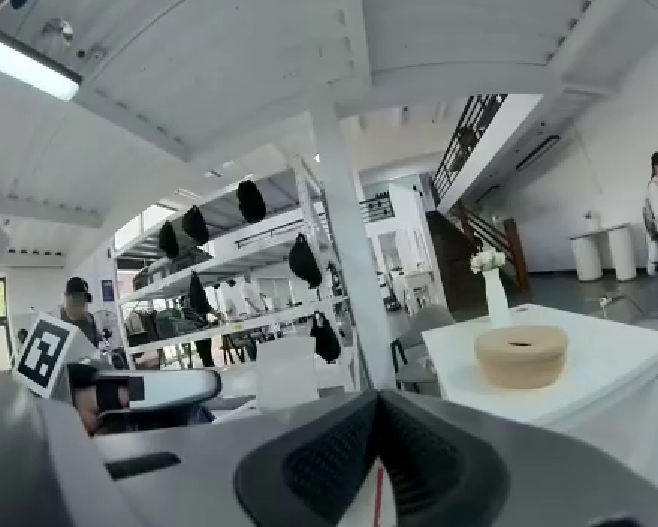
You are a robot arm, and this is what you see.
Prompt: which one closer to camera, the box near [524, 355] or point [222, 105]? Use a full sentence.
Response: Of point [222, 105] and the box near [524, 355], the one nearer the lens is the box near [524, 355].

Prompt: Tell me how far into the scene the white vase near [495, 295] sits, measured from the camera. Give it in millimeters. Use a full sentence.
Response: The depth of the white vase near [495, 295] is 792 mm.

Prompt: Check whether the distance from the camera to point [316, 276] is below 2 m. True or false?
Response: true

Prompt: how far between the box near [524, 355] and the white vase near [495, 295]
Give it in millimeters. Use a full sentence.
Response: The actual distance between the box near [524, 355] and the white vase near [495, 295] is close to 584 mm.

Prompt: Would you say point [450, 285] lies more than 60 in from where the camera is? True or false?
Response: true

